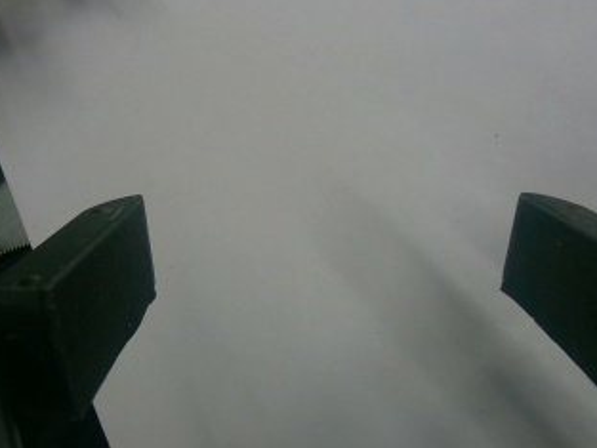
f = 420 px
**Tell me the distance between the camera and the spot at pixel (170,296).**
Approx. 17.5 centimeters.

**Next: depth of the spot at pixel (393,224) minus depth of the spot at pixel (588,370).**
Approx. 7.7 centimeters.

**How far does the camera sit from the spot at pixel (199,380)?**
Approx. 15.4 centimeters.

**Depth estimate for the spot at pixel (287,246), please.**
Approx. 16.5 centimeters.

